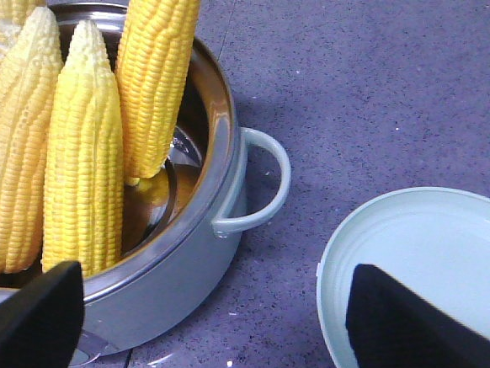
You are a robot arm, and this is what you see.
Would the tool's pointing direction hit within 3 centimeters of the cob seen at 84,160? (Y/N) N.
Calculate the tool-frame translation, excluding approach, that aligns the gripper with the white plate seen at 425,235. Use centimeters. 17.2 centimeters to the right and 9.0 centimeters down.
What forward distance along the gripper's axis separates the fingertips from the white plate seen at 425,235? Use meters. 0.211 meters.
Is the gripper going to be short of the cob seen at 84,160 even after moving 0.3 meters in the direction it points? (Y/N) N.
